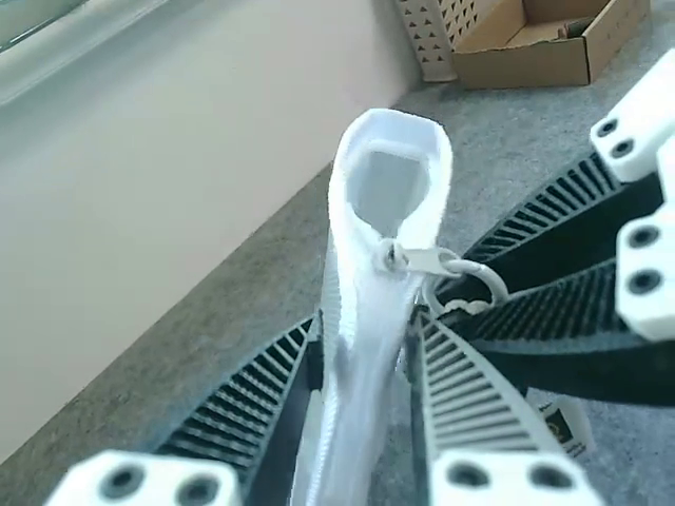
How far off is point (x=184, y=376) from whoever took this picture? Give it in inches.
16.5 in or so.
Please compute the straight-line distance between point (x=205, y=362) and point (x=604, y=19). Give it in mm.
Best guess: 502 mm.
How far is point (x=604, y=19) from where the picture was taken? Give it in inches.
About 18.4 in from the camera.
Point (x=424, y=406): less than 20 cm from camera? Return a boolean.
true
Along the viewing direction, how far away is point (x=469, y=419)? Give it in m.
Approximately 0.092 m.
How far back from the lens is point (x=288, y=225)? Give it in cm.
It's roughly 54.7 cm from the lens.
